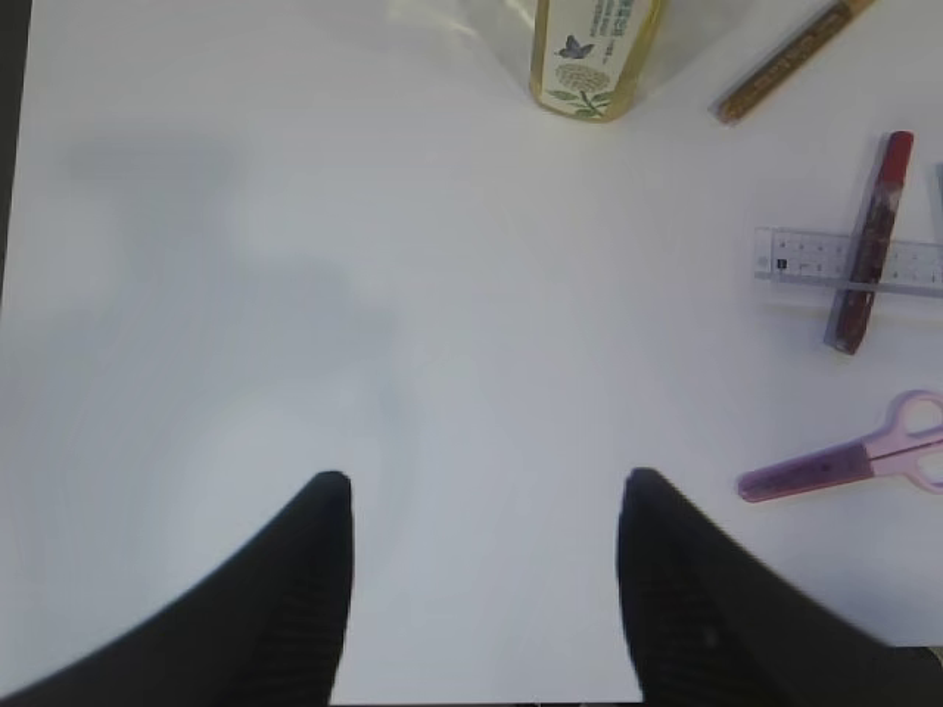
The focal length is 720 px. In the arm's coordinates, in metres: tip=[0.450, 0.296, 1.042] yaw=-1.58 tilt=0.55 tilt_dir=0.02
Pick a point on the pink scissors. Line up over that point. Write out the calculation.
Pink scissors: pixel (856, 452)
Going straight down, the gripper lands at: (486, 478)
Error right in the image ≈ 0.196 m
Error up in the image ≈ 0.017 m
Image right, in the arm's axes = (cos(yaw), sin(yaw)) = (cos(-1.58), sin(-1.58)) = (-0.009, -1.000)
Image up, in the arm's axes = (-sin(yaw), cos(yaw)) = (1.000, -0.009)
Move = error right · image right + error up · image up = 0.196 · (-0.009, -1.000) + 0.017 · (1.000, -0.009) = (0.015, -0.196) m
New position = tip + move = (0.450, 0.296) + (0.015, -0.196) = (0.465, 0.100) m
Length of the move = √(0.015² + (-0.196)²) = 0.197 m
Lined up to begin with (within 0.02 m)? 0.197 ≥ 0.02, so no
